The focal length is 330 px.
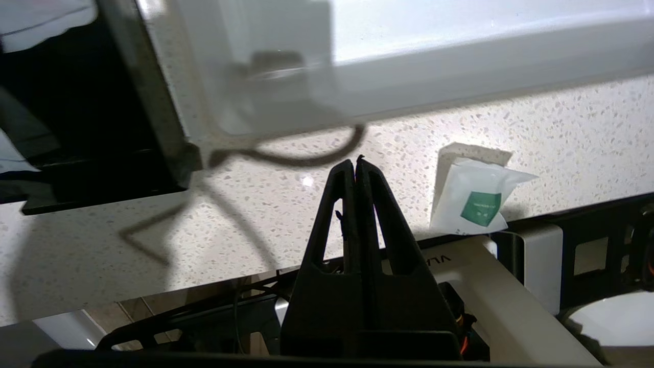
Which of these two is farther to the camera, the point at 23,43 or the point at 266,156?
the point at 266,156

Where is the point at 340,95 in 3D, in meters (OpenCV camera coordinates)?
(0.010, -0.068, 0.245)

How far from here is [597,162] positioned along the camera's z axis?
0.977 feet

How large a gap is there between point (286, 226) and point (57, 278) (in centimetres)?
18.8

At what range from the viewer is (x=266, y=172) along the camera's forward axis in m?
0.244

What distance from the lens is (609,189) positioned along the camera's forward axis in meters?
0.320

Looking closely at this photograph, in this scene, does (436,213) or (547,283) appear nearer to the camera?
(436,213)

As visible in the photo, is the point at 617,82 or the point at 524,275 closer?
the point at 617,82

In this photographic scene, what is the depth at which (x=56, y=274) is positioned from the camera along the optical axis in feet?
0.855

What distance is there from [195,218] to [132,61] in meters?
0.118

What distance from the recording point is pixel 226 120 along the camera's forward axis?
0.725 feet

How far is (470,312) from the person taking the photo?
346 mm

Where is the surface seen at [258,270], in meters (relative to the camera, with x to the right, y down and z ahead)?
(-0.062, 0.075, 0.297)

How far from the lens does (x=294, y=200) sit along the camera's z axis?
0.856 ft

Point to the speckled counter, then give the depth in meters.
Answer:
(265, 204), 0.259 meters

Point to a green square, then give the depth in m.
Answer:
[475,204], 0.257 m

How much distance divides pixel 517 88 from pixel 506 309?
0.203 meters

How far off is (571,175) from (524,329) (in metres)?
0.146

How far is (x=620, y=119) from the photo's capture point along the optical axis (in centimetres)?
27.7
